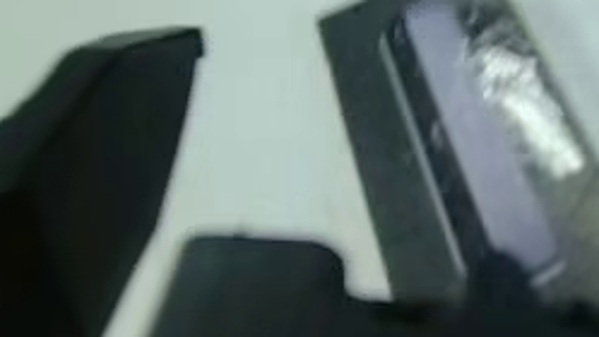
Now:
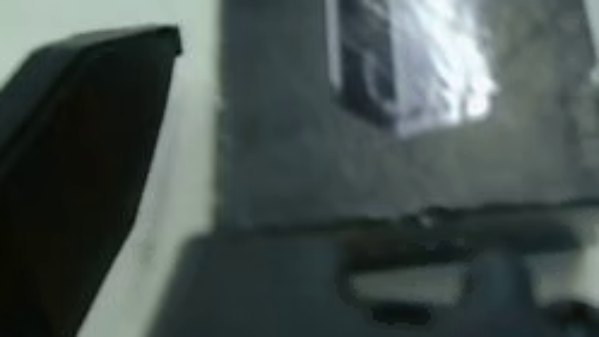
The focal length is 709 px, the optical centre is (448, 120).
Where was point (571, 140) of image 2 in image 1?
out of view
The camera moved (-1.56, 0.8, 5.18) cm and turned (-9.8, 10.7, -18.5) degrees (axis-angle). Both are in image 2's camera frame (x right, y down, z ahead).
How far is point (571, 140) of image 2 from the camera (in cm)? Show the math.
Same point in image 1: out of view, so can't triangulate
Depth by eye ≈ 9.6 cm
